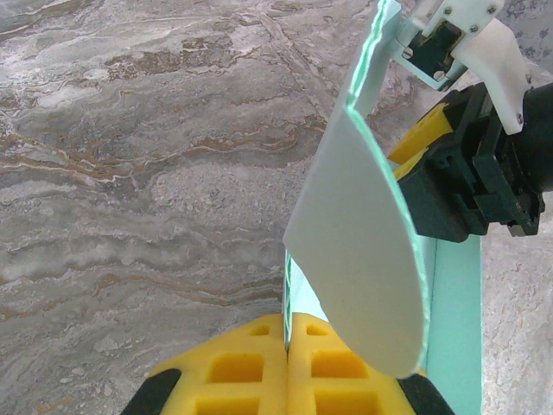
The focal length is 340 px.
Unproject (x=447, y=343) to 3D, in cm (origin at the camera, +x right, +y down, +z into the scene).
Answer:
(10.0, 8.2, 20.3)

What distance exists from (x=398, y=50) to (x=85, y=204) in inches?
7.79

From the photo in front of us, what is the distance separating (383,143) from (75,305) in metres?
0.27

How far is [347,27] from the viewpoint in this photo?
1.307 ft

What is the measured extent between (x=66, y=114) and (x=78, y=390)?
6.95 inches

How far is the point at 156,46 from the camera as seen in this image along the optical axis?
11.47 inches

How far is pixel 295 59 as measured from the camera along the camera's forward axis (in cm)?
33.9

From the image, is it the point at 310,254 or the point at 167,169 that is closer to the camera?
the point at 310,254

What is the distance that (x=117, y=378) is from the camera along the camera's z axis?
168 mm

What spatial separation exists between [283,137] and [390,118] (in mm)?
124

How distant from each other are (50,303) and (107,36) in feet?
0.73

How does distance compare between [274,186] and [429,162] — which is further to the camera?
[274,186]

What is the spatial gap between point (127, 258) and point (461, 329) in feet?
0.67

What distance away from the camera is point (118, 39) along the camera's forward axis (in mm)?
283

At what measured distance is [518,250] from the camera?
29.3cm

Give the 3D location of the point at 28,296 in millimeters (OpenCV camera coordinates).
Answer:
(-131, 46, 174)

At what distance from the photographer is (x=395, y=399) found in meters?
0.05

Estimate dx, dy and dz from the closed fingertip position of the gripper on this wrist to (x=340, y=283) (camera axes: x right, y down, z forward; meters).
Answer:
(0.010, -0.021, -0.029)

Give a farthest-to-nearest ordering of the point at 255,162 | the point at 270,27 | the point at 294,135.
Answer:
the point at 270,27, the point at 294,135, the point at 255,162

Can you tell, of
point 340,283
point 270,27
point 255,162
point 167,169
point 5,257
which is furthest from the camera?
point 270,27

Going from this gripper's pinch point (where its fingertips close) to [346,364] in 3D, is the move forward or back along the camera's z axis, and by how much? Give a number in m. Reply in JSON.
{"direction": "back", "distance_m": 0.022}

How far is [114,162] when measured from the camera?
22.6 centimetres

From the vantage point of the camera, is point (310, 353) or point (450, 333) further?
point (450, 333)

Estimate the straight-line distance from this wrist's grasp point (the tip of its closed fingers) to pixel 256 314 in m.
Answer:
0.12

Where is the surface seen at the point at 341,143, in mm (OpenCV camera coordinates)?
(10, -10, 55)

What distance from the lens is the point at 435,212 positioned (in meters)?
0.20

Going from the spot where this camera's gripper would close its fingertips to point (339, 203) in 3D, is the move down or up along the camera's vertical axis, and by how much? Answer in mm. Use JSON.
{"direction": "up", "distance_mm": 36}
